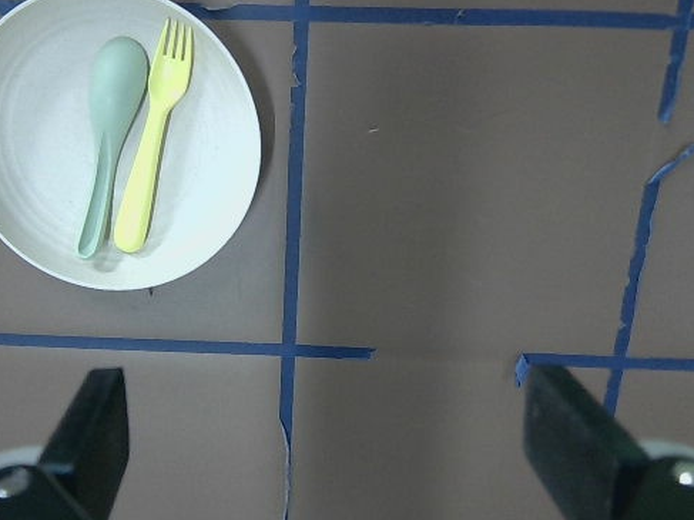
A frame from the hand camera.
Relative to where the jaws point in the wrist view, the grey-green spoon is 1.7 inches up.
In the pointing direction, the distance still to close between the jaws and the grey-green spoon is 11.5 inches.
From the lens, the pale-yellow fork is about 17.5 inches away.
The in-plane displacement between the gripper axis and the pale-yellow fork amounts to 4.0 inches to the left and 1.1 inches up.
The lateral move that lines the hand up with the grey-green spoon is 5.1 inches to the left.
